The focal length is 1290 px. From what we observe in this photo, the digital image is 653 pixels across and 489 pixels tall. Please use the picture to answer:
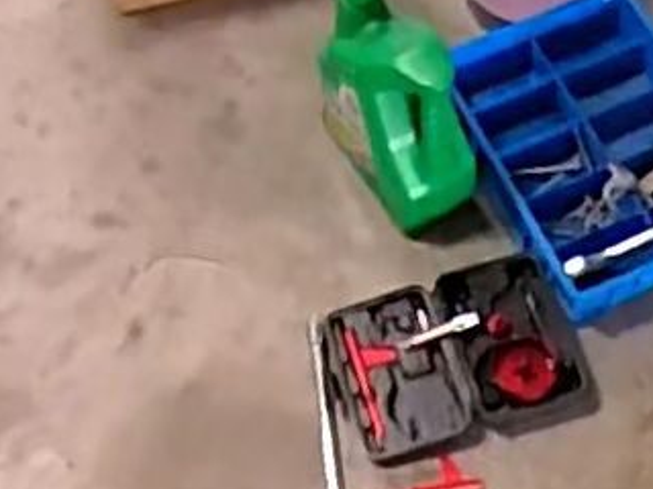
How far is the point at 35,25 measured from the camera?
175.7 centimetres

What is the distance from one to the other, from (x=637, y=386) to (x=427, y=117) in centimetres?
40.6

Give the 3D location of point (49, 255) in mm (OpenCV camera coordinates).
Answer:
(-339, 14, 1577)

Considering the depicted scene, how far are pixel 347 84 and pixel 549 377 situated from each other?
406 mm

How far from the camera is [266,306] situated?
1554 mm

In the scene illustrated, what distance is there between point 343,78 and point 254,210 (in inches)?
8.81

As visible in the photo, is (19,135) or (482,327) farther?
(19,135)

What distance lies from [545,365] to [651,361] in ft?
0.475

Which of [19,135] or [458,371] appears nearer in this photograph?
[458,371]

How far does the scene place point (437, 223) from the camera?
1623mm

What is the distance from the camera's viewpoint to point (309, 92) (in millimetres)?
1703

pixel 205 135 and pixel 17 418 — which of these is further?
pixel 205 135

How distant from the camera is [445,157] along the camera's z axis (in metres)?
1.494

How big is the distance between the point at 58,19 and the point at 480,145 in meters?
0.621

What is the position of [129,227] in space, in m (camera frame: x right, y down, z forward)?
(-0.244, -0.021, 1.594)

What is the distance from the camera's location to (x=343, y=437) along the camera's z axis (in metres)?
1.480

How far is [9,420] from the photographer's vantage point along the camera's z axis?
149.3cm

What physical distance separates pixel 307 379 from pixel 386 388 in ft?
0.304

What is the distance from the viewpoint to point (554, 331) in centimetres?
150.1

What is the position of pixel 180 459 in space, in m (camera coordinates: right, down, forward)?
(-0.165, 0.243, 1.460)

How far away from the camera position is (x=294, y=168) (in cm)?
165.1
